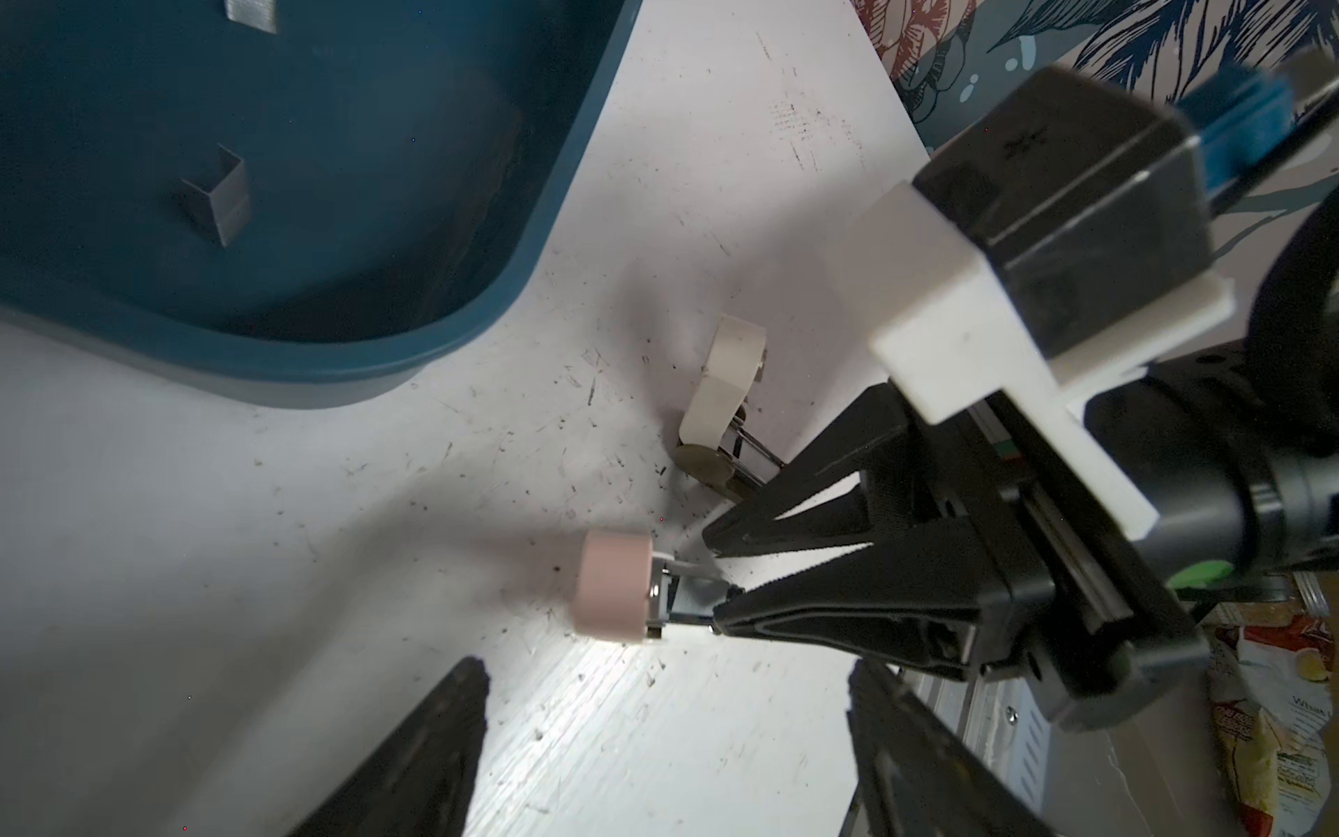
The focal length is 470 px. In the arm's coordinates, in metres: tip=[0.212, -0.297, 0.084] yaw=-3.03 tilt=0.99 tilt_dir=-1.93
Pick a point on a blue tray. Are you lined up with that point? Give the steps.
Blue tray: pixel (406, 120)
Where the gripper would land if lowered straight down: (531, 654)
Offset right in the picture ≈ -0.066 m
Offset up in the picture ≈ 0.164 m
Picture right, in the arm's axes = (cos(yaw), sin(yaw)) = (cos(-3.03), sin(-3.03)) = (-0.994, -0.111)
Picture up, in the arm's axes = (-sin(yaw), cos(yaw)) = (0.111, -0.994)
Move = offset right × picture right + offset up × picture up = -0.066 × (-0.994, -0.111) + 0.164 × (0.111, -0.994) = (0.084, -0.156) m
New position = tip + move = (0.212, -0.297) + (0.084, -0.156) = (0.296, -0.453) m
Length of the move = √(0.084² + (-0.156)²) = 0.177 m
Lined up (within 0.02 m)? 0.177 ≥ 0.02, so no
